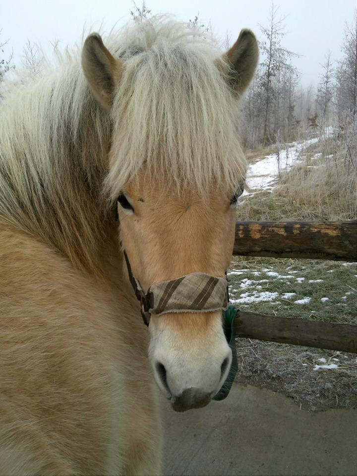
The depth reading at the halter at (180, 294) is 71 centimetres.
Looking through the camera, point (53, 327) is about 77 centimetres away.
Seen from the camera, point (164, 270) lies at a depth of 75 centimetres.
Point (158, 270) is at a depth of 76 centimetres.
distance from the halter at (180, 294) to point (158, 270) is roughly 7 centimetres
